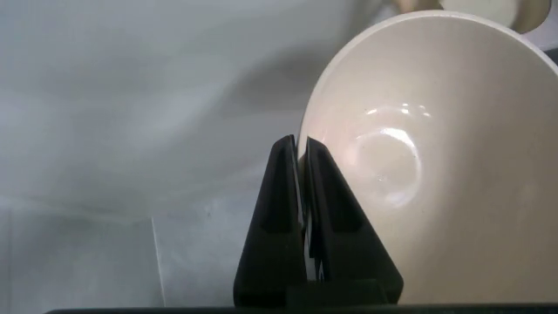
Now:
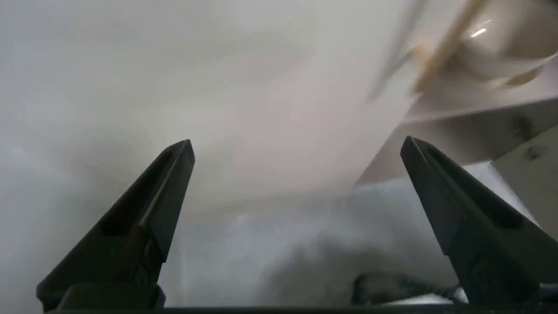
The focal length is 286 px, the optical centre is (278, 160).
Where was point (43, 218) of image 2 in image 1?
out of view
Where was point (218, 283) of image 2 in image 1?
[196, 273]
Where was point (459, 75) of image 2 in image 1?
hidden
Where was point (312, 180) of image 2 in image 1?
hidden
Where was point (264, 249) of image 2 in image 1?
[243, 233]
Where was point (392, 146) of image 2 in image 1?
hidden
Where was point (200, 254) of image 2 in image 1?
[174, 245]
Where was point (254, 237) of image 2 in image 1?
[230, 221]
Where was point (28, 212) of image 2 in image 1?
out of view
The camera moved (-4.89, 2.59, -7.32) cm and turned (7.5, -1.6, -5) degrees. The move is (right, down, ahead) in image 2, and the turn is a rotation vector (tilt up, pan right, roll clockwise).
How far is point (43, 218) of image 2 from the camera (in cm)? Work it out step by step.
Same point in image 1: out of view, so can't triangulate
Depth: about 27.6 cm
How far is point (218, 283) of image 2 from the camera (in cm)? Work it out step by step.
Same point in image 1: (196, 273)
Lens distortion: small
Without the rotation = (196, 273) rotated by (-7.5, 1.6, 5) degrees = (188, 310)
Shift in x = 188 - 218 = -30 px
Pixels from centre = 188 - 278 = -90 px
Depth = (focal length * move right - pixels from centre * move ahead) / shift = (286 * (-4.89) - (-90) * (-7.32)) / (-30) = (-1398.54 - 658.8) / (-30) = -2057.34 / (-30) = 68.6 cm
